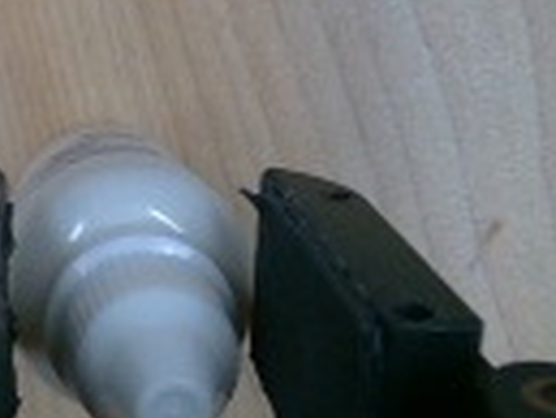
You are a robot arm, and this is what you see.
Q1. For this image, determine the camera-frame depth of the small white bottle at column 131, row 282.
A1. About 9.0 centimetres.

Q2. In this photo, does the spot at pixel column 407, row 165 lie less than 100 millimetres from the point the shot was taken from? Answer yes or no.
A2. No.

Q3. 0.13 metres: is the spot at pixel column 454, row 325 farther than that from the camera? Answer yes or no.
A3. No.

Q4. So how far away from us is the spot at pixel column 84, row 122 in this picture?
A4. About 15.3 centimetres.

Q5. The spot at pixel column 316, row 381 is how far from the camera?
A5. About 8.5 centimetres.

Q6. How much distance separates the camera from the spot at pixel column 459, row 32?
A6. About 16.5 centimetres.

